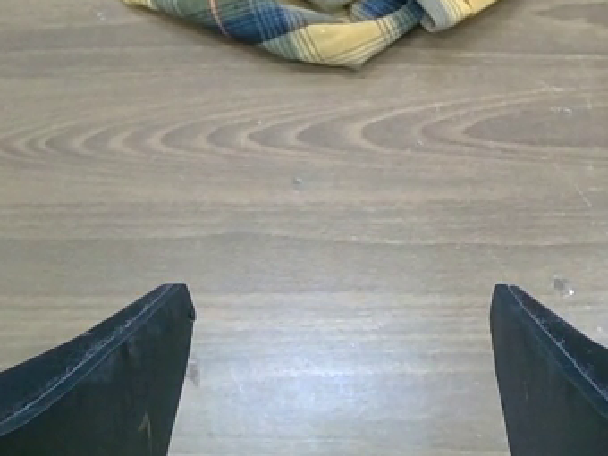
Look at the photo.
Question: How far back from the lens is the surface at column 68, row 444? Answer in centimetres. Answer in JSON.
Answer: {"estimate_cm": 9.5}

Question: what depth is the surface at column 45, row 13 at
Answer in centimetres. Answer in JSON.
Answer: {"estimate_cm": 44.2}

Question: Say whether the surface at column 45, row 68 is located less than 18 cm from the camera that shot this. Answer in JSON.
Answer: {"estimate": false}

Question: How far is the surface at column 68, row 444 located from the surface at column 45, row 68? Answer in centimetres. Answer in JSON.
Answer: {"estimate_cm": 37.7}

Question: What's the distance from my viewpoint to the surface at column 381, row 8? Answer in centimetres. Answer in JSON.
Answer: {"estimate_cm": 40.1}

